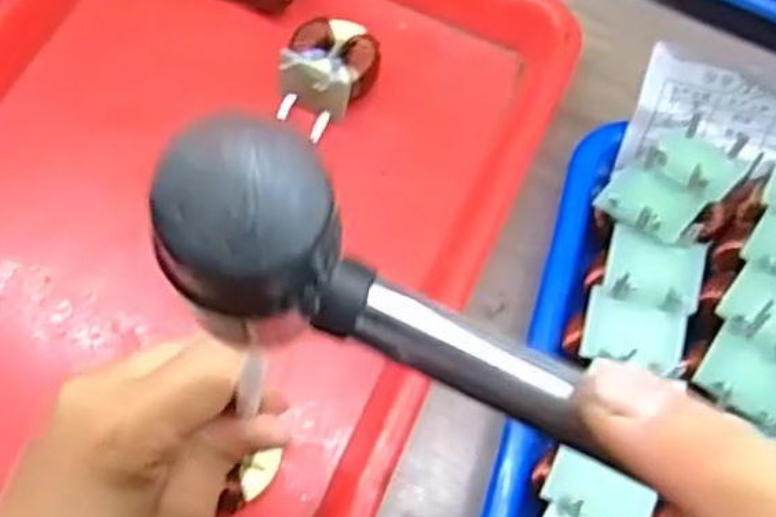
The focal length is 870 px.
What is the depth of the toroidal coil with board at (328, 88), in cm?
40.1
